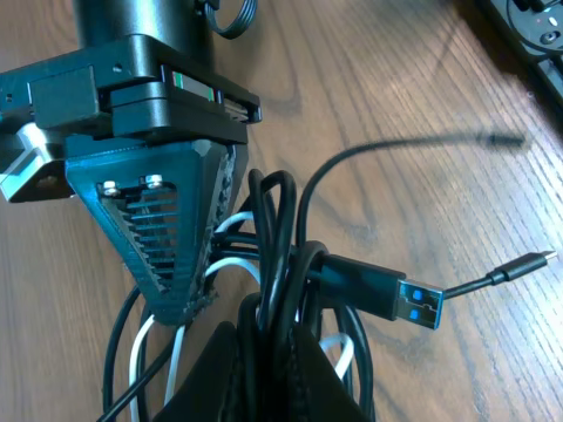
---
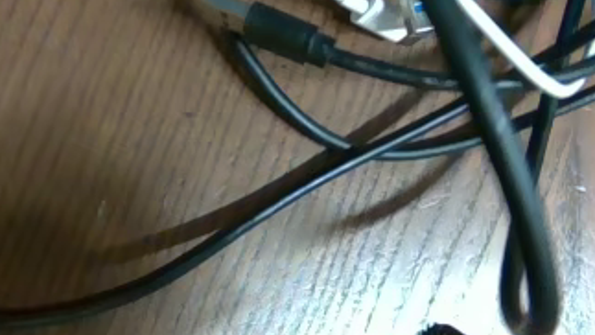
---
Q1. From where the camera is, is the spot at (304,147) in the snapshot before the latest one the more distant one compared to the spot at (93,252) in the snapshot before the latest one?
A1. No

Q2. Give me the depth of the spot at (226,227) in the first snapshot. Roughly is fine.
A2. 6 in

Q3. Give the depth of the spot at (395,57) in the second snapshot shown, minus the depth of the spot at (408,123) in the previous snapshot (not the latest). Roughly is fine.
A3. -5 in

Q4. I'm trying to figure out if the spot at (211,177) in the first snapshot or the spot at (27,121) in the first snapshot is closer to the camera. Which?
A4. The spot at (211,177) in the first snapshot

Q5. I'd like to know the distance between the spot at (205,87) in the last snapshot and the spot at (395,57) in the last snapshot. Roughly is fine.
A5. 2 in

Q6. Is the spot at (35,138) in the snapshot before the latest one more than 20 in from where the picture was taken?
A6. No

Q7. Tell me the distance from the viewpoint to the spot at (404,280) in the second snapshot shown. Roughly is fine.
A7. 7 in

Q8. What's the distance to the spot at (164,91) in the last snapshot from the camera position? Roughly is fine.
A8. 6 in

